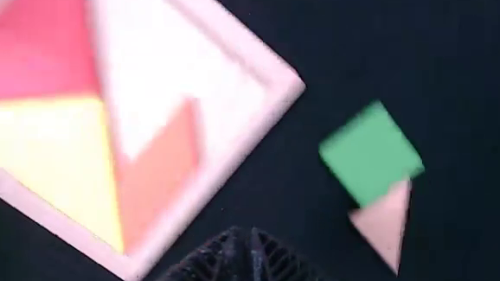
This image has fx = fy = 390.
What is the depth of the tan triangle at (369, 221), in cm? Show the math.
Actual span ≈ 2.7 cm
Endpoints: (350, 218), (404, 227)
Span in the image = sqrt((404 - 350)^2 + (227 - 218)^2) = 55 px
Depth = focal length * actual span / span in the image = 390 * 2.7 / 55 = 19.1 cm
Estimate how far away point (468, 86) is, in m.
0.193
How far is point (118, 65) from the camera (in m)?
0.169
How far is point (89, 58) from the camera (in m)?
0.165
